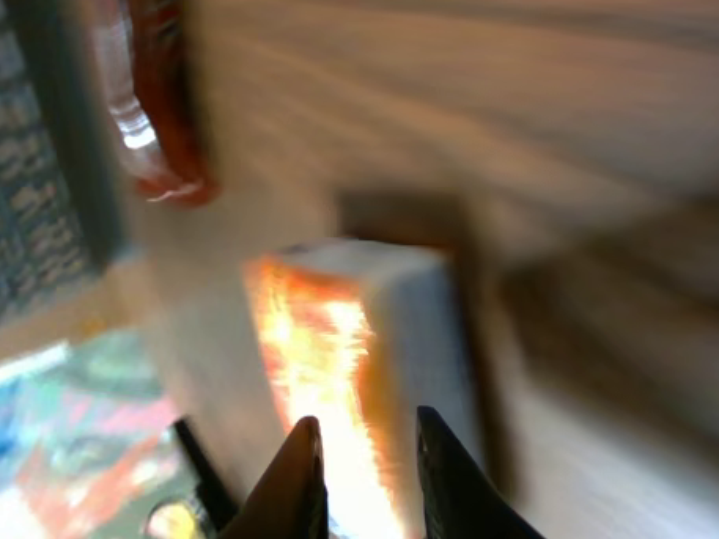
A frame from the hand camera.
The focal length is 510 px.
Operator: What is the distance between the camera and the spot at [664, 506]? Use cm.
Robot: 7.9 centimetres
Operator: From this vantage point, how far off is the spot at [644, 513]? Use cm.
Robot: 8.2 centimetres
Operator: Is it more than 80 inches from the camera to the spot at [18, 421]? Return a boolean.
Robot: False
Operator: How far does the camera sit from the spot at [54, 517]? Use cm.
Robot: 97.1 centimetres
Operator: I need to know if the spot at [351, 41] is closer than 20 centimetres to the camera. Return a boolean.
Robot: True
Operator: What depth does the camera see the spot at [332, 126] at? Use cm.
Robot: 11.9 centimetres
